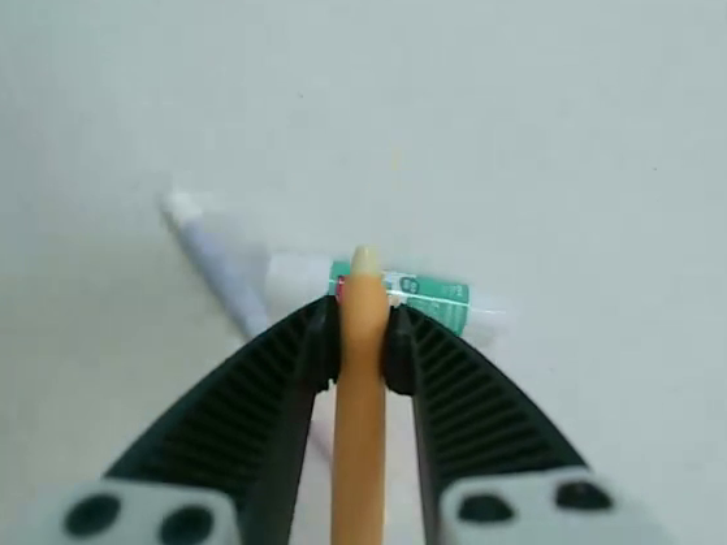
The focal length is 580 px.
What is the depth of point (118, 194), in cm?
23.0
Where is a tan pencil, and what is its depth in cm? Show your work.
Location: (358, 502)
Edge pixels: (338, 395), (384, 396)
Apparent span = sqrt((384 - 338)**2 + (396 - 395)**2) = 46 px
Real span ~ 1.1 cm
Distance from the camera = focal length * real span / apparent span = 580 * 1.1 / 46 = 13.9 cm
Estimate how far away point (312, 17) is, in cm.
23.6
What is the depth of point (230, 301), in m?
0.230
